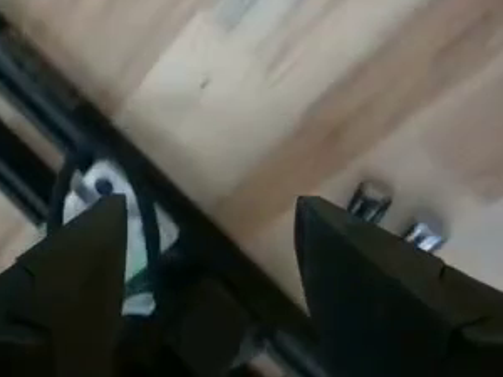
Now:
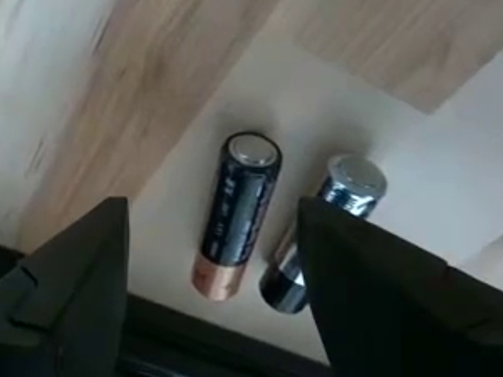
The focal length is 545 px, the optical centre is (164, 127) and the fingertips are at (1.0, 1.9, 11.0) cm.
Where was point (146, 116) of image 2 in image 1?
[320, 157]
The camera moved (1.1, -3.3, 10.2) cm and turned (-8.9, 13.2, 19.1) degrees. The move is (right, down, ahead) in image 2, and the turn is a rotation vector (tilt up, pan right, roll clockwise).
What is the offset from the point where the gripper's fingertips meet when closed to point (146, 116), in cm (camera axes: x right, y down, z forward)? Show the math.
Match in image 1: (320, 157)
Lens distortion: small
With the camera's turn undone = (320, 157) rotated by (8.9, -13.2, -19.1) degrees = (181, 43)
Disparity in y = 43 − 116 = -73 px
Pixels from centre = 43 − 127 = -84 px
Depth = (focal length × move down − pixels from centre × move ahead) / disparity = (545 × (-3.3) − (-84) × 10.2) / (-73) = (-1798.5 − (-856.8)) / (-73) = -941.7 / (-73) = 12.9 cm
Right of the camera = (x − centre x) × depth / focal length = (146 − 164) × 12.9 / 545 = -0.4 cm
Down from the camera = (y − centre y) × depth / focal length = (116 − 127) × 12.9 / 545 = -0.3 cm
Offset = (right, down, depth) − fingertips = (-0.4, -0.3, 12.9) − (1.0, 1.9, 11.0) = (-1.4, -2.2, 1.9) cm
Between the fingers? no
